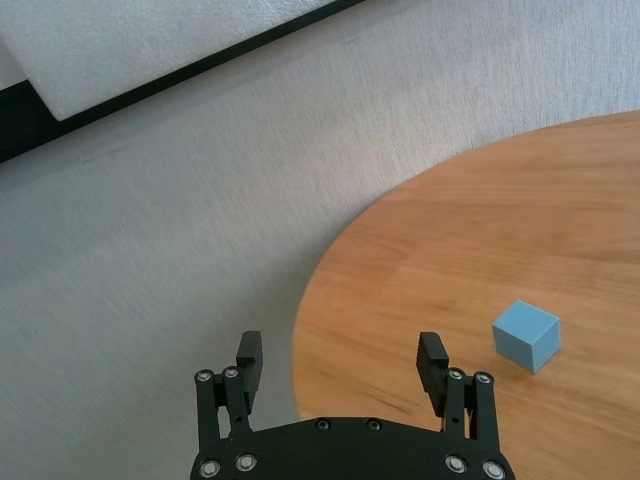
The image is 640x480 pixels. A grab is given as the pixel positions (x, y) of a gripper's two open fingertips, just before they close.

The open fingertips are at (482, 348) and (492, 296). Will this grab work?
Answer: No

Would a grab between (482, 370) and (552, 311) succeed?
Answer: Yes

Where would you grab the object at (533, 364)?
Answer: [[501, 385], [558, 311]]

